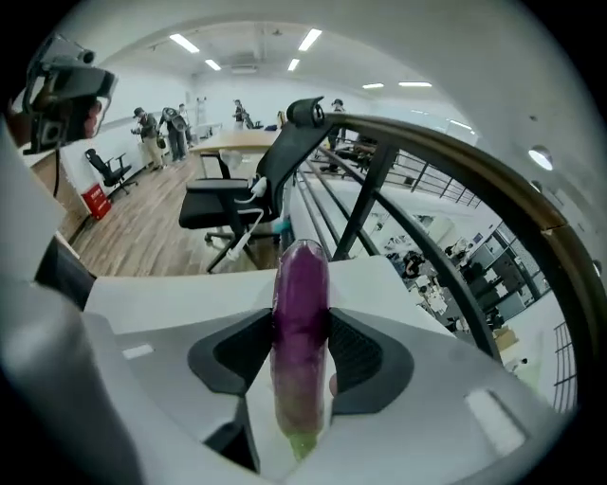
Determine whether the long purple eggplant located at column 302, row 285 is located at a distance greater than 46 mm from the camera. yes
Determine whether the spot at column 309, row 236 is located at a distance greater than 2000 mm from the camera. no
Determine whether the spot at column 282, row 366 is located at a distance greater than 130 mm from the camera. no
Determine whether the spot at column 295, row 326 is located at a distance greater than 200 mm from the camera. no
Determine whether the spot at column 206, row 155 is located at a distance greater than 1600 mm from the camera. no
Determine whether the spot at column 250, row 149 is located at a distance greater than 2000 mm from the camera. no
